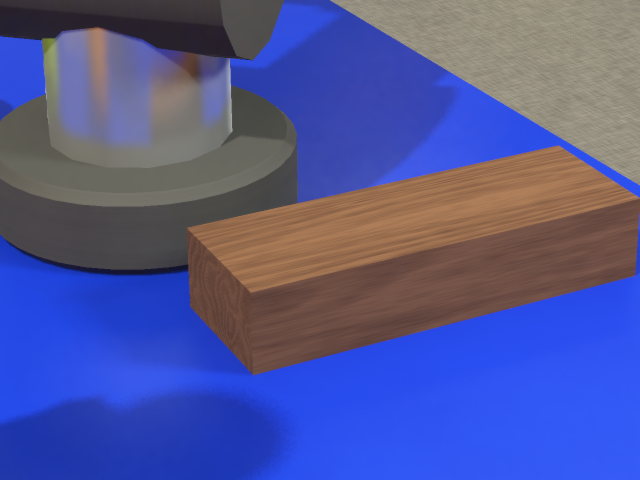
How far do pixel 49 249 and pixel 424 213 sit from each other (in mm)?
149

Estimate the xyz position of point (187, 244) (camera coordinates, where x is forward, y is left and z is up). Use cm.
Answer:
(69.3, 4.9, -0.2)

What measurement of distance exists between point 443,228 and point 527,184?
0.168 ft

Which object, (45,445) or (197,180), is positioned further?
(197,180)

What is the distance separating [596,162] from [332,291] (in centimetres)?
20.5

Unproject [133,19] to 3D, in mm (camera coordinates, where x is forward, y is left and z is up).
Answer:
(697, 70, 82)

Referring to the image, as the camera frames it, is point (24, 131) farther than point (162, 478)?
Yes

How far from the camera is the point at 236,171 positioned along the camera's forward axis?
73.0cm

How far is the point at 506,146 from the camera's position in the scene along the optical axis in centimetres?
83.6

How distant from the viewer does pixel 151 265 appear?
724mm

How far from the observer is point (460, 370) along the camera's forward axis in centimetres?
66.1

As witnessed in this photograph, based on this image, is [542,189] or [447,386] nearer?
[447,386]

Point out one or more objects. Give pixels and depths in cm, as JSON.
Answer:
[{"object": "block", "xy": [409, 256], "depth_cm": 66.9}]

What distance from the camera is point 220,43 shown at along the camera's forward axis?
0.70 m

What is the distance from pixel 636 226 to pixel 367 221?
10.5 centimetres

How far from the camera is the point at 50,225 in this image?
72.4 centimetres

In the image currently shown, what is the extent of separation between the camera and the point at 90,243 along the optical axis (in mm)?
721

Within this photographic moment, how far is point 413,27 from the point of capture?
3.21 metres
